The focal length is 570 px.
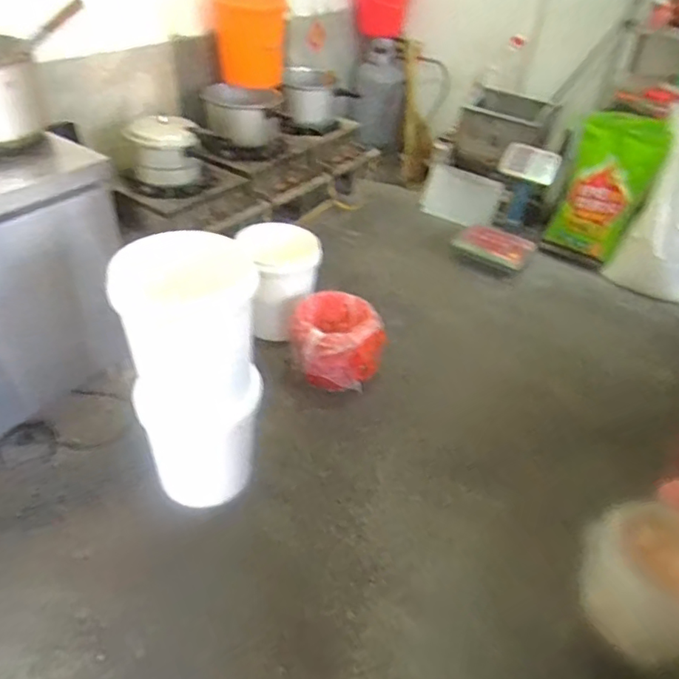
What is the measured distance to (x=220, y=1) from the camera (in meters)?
2.368

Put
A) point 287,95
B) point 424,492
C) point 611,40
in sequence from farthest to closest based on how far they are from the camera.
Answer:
point 287,95 → point 611,40 → point 424,492

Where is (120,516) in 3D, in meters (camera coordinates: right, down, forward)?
(-0.598, 0.483, 1.545)

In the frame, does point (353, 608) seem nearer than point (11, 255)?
Yes

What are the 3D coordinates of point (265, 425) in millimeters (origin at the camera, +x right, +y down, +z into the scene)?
(-236, 276, 1817)

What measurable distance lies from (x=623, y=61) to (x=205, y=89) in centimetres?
179.6

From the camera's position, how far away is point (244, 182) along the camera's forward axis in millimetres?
2496

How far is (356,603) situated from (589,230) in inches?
79.82

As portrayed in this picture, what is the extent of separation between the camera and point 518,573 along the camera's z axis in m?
1.577

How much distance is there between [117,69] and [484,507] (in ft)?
6.690

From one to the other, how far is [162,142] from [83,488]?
130.0 centimetres

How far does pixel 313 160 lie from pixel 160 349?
1.630m

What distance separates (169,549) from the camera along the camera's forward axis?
147.6cm

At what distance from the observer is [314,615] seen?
4.480ft

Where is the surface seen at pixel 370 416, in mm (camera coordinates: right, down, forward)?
(107, 264, 1933)

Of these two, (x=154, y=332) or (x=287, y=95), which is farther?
(x=287, y=95)

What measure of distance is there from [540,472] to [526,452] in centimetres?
8.2

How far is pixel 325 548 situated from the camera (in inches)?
59.01

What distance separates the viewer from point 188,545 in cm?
148.2

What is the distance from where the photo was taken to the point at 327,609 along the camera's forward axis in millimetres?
1385

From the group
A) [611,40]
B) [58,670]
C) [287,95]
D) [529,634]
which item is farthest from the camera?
[287,95]

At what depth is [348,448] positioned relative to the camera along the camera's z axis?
71.18 inches

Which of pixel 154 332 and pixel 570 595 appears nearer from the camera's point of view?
pixel 154 332
